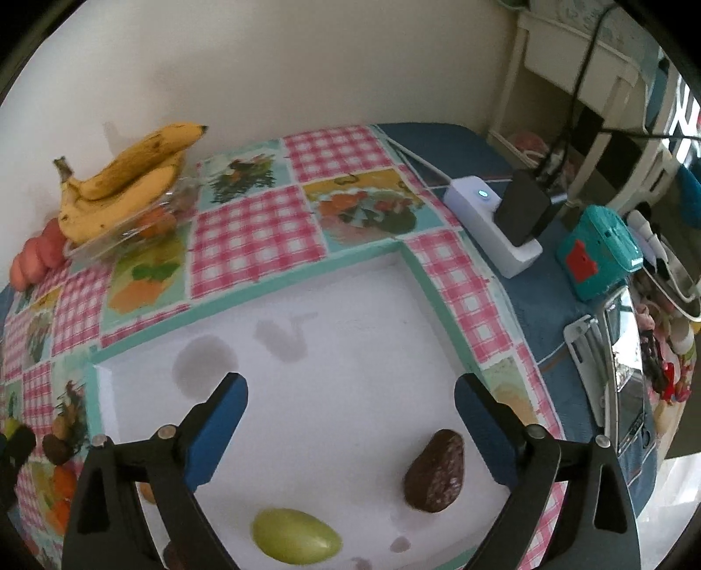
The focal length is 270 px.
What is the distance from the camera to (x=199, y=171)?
0.290 metres

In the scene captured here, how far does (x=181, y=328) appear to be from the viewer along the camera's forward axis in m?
0.169

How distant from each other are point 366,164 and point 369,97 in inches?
5.24

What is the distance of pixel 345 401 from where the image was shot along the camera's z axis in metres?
0.164

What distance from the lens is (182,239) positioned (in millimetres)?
230

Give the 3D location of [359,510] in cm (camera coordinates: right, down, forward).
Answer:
(0.6, 13.1, 13.2)

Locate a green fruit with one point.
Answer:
(296, 542)

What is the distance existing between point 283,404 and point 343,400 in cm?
3.9

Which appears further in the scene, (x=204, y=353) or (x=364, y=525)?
(x=204, y=353)

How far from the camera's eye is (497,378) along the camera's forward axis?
0.572ft

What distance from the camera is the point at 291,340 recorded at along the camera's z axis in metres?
0.182

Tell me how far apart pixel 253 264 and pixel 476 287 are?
183 millimetres

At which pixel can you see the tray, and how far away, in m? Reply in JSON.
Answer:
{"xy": [307, 276], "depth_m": 0.184}

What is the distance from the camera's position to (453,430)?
155mm

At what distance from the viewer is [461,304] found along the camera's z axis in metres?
0.199

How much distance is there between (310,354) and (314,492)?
9.4cm

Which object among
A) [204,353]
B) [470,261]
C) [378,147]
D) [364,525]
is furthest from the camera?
[378,147]

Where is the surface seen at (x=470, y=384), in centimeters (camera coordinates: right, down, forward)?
(4.7, 3.2, 9.3)

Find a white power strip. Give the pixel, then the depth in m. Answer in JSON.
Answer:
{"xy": [491, 224], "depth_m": 0.213}

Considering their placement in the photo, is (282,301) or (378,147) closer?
(282,301)

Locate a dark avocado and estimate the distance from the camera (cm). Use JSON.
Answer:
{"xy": [436, 474], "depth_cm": 11.9}

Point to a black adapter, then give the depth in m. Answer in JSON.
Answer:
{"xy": [526, 211], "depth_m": 0.173}

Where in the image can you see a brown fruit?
(147, 491)
